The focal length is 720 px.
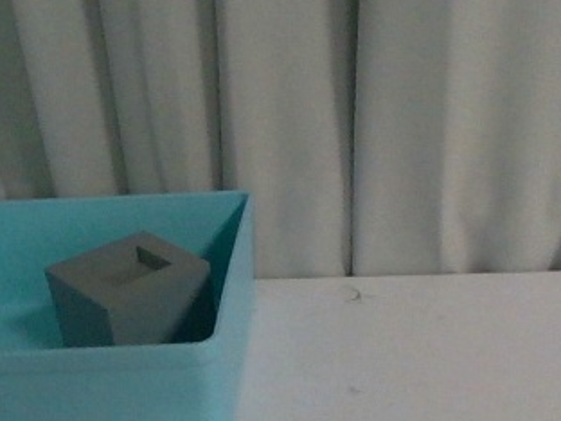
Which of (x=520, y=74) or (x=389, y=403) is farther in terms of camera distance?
(x=520, y=74)

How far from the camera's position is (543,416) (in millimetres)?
486

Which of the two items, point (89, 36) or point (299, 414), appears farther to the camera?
point (89, 36)

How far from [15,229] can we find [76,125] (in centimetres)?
10.9

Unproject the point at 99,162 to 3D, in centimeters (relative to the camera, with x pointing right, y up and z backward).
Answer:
(-15.7, 4.0, -65.5)

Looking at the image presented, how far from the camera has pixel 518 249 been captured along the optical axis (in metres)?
0.668

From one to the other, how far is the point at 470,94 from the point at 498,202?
0.370 ft

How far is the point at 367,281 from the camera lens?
684mm

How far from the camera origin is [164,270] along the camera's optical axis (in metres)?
0.542

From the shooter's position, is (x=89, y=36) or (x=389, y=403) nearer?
(x=389, y=403)

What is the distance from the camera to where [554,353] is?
552 mm

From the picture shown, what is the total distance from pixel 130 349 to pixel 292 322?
23.2 centimetres

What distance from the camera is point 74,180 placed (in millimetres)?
655

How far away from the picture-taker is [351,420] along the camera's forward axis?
0.499 metres

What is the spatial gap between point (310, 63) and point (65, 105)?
205mm

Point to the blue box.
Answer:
(4, 402)

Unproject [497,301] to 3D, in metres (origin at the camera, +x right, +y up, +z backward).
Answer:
(0.197, -0.082, -0.632)

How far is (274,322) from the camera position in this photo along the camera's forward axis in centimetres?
62.7
